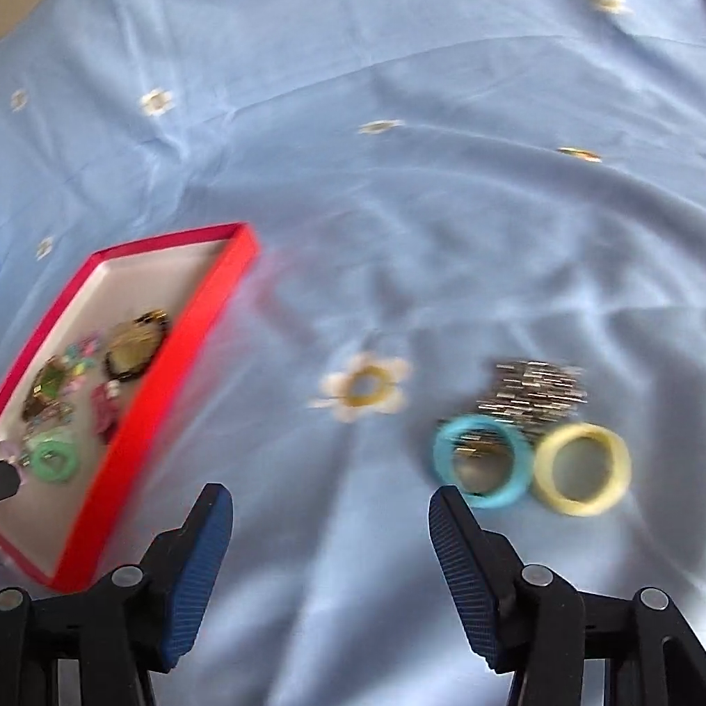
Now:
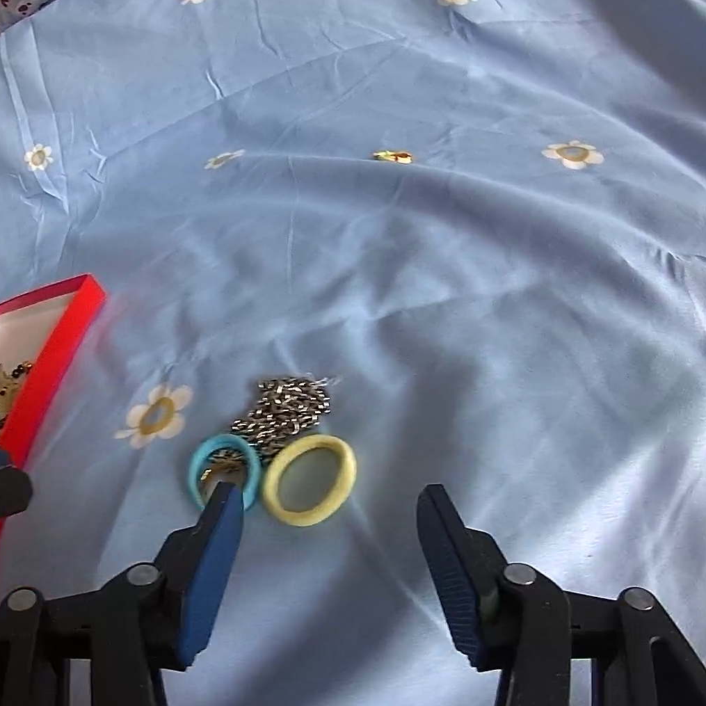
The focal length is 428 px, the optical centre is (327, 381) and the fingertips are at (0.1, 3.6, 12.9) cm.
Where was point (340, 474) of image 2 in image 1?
[612, 465]
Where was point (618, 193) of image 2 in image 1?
out of view
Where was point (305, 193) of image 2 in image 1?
[497, 175]
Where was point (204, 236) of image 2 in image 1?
[386, 200]
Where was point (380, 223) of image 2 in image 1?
[590, 220]
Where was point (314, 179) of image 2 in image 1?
[504, 162]
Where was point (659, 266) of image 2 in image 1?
out of view
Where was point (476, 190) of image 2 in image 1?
[677, 205]
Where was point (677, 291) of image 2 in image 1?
out of view
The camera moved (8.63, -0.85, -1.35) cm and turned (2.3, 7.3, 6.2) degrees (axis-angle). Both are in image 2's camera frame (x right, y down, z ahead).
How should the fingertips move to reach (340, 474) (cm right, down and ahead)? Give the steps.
Same point in image 1: (612, 465)
Lens distortion: too large to triangulate
Depth ≈ 15.3 cm
Right of the camera = (x - centre x) · depth / focal length = (340 - 327) · 15.3 / 428 = 0.5 cm
Down from the camera = (y - centre y) · depth / focal length = (474 - 381) · 15.3 / 428 = 3.3 cm
Offset = (right, down, depth) - fingertips = (0.5, 3.3, 15.3) - (0.1, 3.6, 12.9) = (0.4, -0.3, 2.4) cm
Between the fingers? no
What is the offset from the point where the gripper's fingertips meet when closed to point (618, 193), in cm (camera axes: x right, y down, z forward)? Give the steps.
Same point in image 1: out of view, so can't triangulate
Depth ≈ 19.4 cm
Right of the camera ≈ 17.4 cm
Down from the camera ≈ -11.2 cm
Offset = (right, down, depth) - fingertips = (17.4, -11.2, 19.4) - (0.1, 3.6, 12.9) = (17.3, -14.8, 6.5) cm
Between the fingers? no
